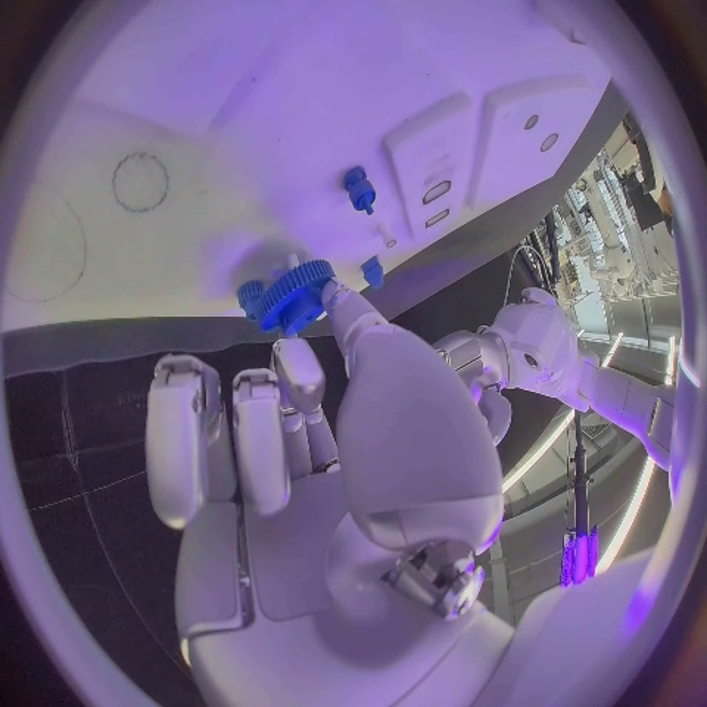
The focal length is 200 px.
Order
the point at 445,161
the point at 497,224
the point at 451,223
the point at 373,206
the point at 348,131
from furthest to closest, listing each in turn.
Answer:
the point at 497,224
the point at 451,223
the point at 373,206
the point at 445,161
the point at 348,131

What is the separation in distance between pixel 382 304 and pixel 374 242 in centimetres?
23.7

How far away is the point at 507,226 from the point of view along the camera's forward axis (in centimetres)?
26.7

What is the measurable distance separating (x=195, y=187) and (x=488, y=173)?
0.20 m

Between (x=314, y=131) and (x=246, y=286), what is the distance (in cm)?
10.0

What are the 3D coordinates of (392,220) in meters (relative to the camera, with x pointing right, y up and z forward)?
(0.037, 0.089, 0.150)

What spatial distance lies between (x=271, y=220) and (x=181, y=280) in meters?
0.07

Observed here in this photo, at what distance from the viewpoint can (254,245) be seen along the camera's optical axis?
109 millimetres

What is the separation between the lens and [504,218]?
0.760 ft

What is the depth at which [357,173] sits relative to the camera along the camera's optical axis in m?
0.09

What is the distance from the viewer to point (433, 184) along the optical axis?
4.42 inches

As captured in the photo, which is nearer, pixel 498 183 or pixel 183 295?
pixel 183 295

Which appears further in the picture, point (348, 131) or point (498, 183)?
point (498, 183)

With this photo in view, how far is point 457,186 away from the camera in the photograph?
0.12 meters

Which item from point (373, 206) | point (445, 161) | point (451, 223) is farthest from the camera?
point (451, 223)

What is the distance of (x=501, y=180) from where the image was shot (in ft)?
0.41

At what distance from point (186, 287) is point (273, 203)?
0.248 ft

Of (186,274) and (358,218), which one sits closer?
(186,274)

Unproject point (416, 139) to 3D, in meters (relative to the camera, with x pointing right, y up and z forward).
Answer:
(0.035, 0.087, 0.076)

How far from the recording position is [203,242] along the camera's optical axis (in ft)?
0.28

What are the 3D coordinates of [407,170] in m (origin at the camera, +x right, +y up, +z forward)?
(0.034, 0.085, 0.094)

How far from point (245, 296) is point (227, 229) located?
53mm

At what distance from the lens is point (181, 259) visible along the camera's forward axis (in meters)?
0.08
